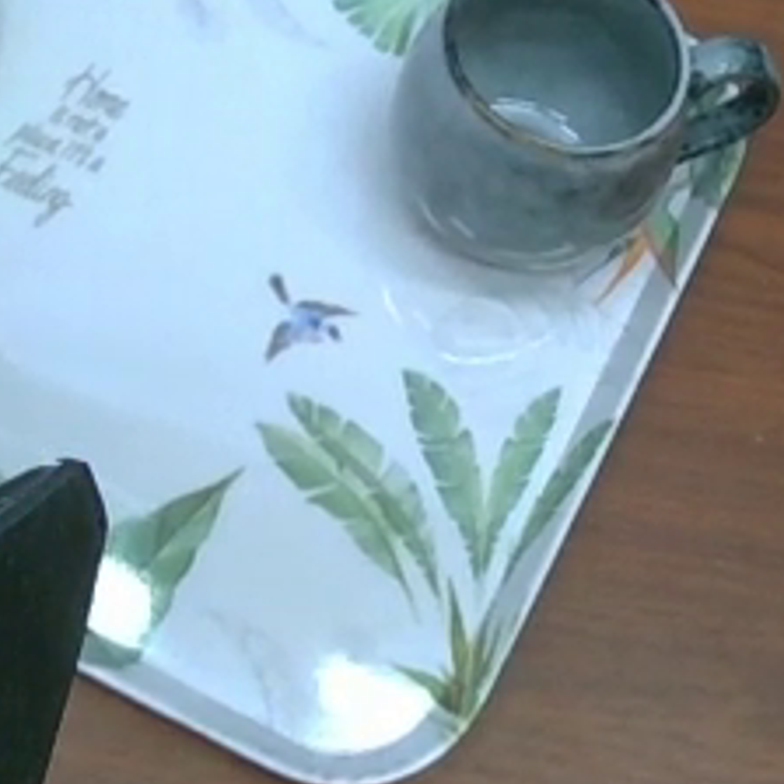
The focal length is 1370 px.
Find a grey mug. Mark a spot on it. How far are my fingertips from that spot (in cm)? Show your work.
Where the fingertips would meet: pixel (489, 506), depth ≈ 14.8 cm
Grey mug: pixel (554, 92), depth ≈ 46.8 cm
Forward = object depth − fingertip depth = 46.8 − 14.8 = 32.0 cm
Right of the fingertips ≈ 0.5 cm
Down from the fingertips ≈ -8.9 cm
Total distance = √(forward² + right² + down²) = √(32.0² + 0.5² + (-8.9)²) = 33.2 cm
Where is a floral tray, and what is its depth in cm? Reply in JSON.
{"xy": [134, 253], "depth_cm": 45.7}
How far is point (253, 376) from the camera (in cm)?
44.8
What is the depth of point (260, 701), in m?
0.407
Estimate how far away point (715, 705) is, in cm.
44.0
